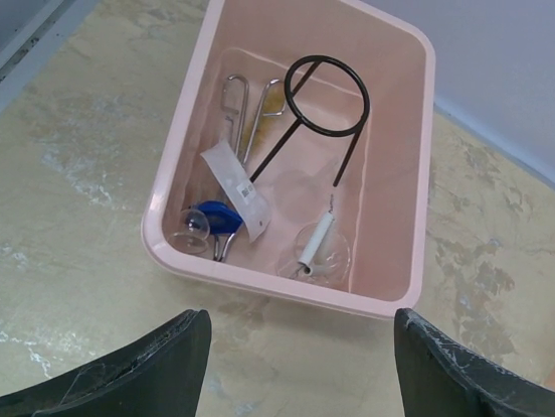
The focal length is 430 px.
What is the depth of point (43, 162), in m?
0.400
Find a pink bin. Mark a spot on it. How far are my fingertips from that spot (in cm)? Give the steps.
Where the fingertips would meet: pixel (300, 319), depth: about 14.8 cm
Pink bin: pixel (258, 34), depth: about 44.2 cm
Ahead = object depth - fingertip depth = 44.2 - 14.8 = 29.4 cm
Right of the fingertips: about -5.9 cm
Down from the fingertips: about -24.2 cm
Distance = sqrt(ahead^2 + right^2 + down^2) = sqrt(29.4^2 + (-5.9)^2 + (-24.2)^2) = 38.5 cm
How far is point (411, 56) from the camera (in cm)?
43.2
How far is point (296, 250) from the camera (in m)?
0.456
